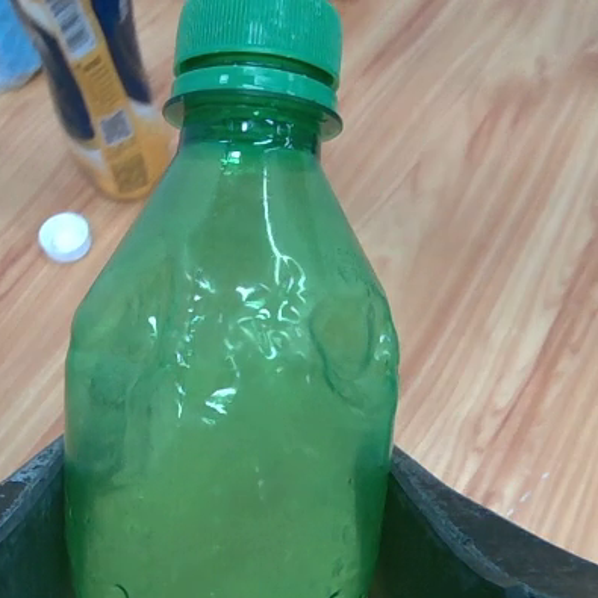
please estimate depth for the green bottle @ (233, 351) Around 3.8in
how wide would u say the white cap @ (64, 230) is Around 1.2in
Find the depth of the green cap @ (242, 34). Around 4.0in
